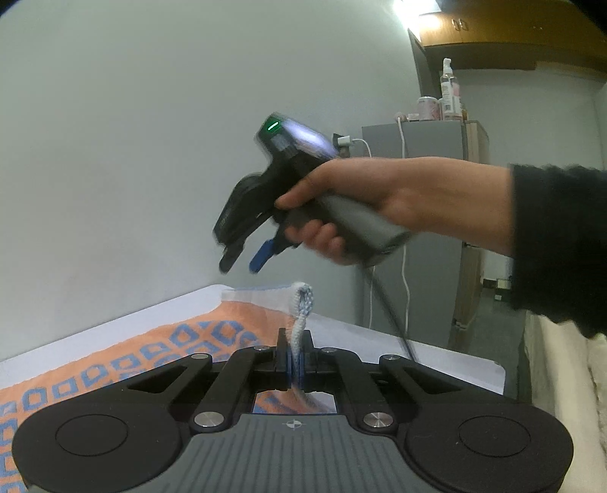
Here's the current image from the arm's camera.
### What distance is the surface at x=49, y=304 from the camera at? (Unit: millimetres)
348 mm

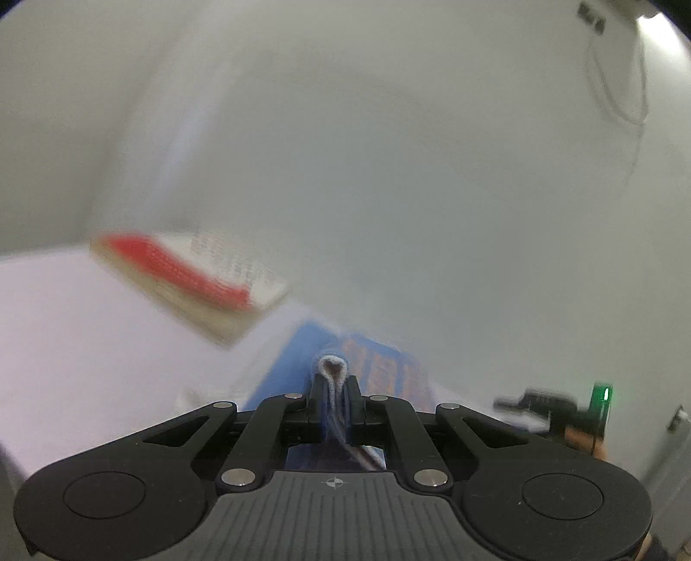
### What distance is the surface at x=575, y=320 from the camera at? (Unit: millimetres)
523 mm

